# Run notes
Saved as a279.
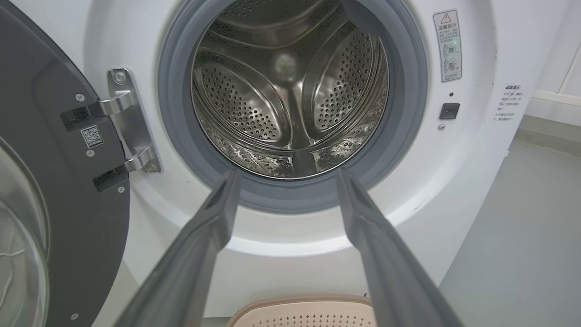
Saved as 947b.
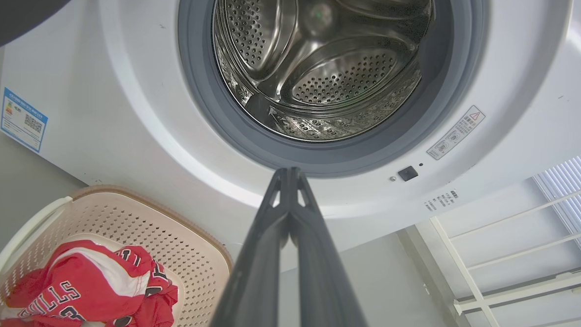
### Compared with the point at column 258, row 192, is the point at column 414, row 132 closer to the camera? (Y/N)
Y

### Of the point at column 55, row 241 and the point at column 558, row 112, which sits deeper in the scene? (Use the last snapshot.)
the point at column 55, row 241

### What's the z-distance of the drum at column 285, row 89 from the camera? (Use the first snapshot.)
approximately 69 centimetres

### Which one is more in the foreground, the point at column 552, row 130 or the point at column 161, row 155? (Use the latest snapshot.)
the point at column 552, row 130

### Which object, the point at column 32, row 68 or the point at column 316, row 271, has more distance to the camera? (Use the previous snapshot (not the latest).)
the point at column 316, row 271

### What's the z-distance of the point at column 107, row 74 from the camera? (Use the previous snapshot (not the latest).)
approximately 28 centimetres

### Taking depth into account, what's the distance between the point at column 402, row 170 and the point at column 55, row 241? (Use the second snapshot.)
approximately 55 centimetres

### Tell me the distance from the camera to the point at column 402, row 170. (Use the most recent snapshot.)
approximately 37 centimetres

